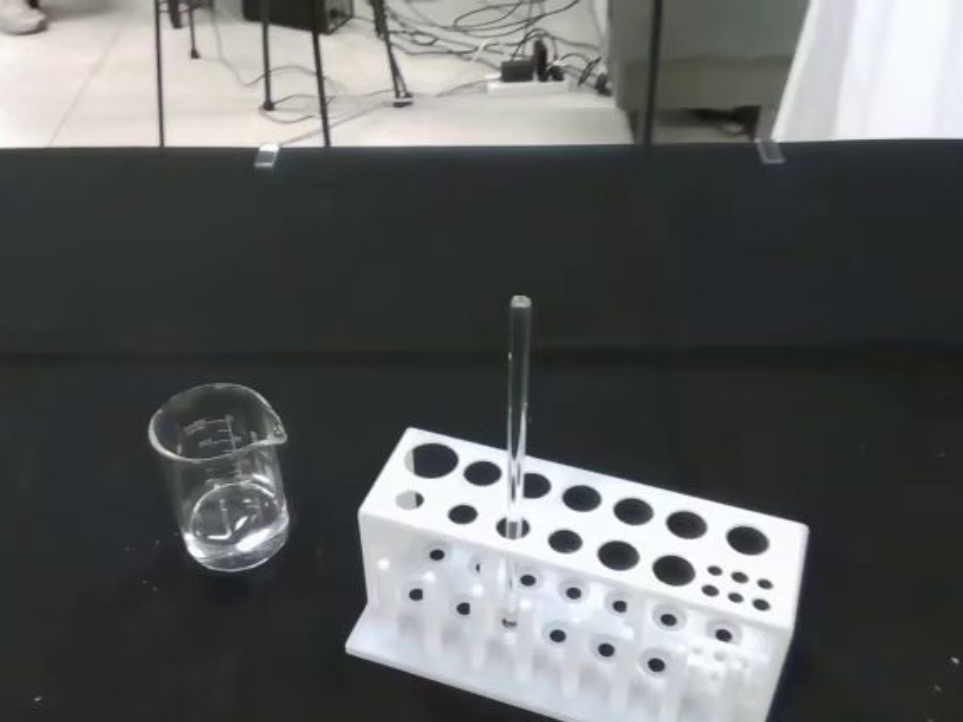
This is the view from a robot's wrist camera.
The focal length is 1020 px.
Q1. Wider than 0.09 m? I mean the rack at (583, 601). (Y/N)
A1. Y

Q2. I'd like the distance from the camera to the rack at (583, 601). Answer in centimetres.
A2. 56.1

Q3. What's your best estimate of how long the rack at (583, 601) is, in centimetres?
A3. 22.9

